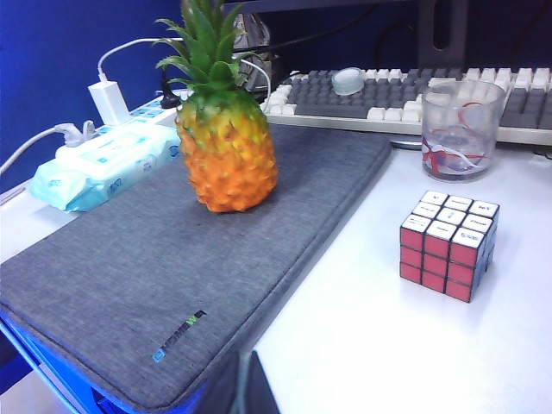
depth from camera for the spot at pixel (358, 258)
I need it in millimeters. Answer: 366 millimeters
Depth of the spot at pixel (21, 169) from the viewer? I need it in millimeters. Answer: 639 millimeters
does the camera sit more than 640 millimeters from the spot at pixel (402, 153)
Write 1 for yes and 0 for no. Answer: 0
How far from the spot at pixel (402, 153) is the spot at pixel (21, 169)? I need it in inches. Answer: 23.3 inches
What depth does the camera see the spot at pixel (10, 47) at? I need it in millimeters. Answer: 589 millimeters
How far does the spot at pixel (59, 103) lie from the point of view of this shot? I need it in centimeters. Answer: 66.6 centimeters
